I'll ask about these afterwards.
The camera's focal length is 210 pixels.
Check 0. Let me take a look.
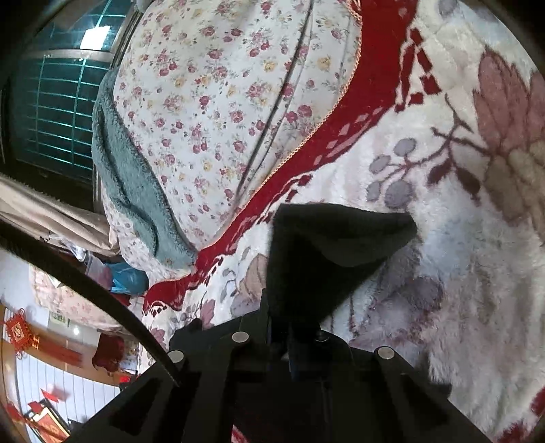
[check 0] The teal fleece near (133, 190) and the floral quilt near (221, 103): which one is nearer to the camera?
The floral quilt.
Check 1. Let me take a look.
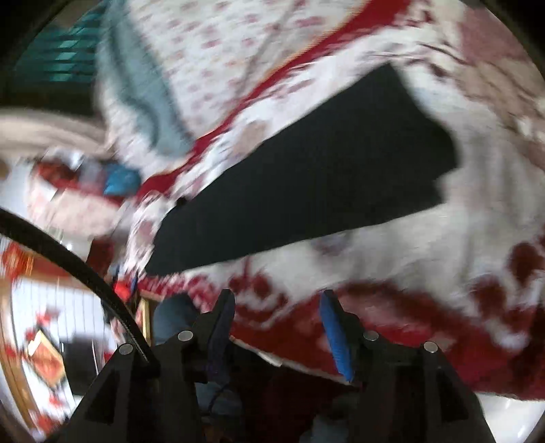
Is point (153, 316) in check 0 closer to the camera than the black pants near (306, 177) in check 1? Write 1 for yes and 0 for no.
0
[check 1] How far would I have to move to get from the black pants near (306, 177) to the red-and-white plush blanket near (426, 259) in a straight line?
10.6 cm.
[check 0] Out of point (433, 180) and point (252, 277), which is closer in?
Point (433, 180).
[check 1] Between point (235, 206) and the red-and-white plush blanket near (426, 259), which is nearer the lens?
The red-and-white plush blanket near (426, 259).
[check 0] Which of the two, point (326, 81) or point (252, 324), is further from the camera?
Point (326, 81).
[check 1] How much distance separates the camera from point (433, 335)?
7.9 cm.
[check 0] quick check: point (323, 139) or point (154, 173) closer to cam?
Point (323, 139).
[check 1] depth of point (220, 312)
9.8 cm.
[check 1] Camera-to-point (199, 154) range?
53.2 cm.
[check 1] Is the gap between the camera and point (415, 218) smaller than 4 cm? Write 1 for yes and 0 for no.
0
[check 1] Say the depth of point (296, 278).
15.6 cm.
